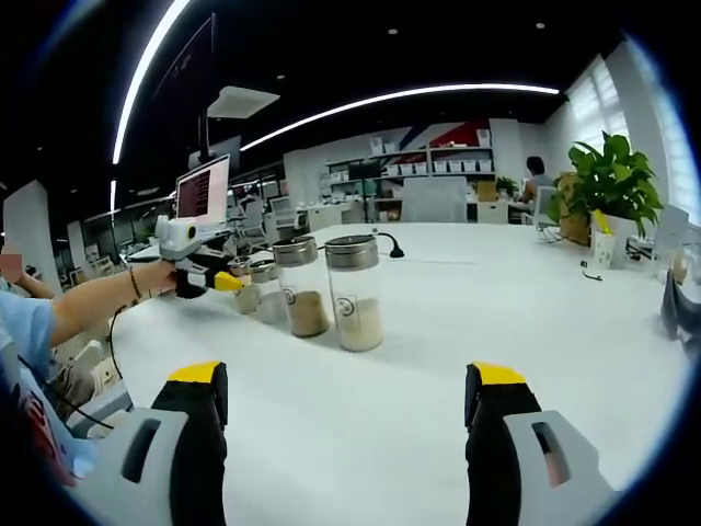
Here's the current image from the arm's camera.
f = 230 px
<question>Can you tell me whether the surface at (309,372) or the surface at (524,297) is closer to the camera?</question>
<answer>the surface at (309,372)</answer>
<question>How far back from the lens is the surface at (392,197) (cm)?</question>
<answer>515.5 cm</answer>
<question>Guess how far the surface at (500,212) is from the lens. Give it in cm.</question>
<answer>231.8 cm</answer>
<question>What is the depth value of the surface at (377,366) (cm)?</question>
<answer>22.1 cm</answer>
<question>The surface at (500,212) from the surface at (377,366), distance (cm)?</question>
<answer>285.8 cm</answer>
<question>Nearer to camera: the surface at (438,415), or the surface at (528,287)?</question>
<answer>the surface at (438,415)</answer>
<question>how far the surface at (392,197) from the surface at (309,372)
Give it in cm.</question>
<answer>529.6 cm</answer>
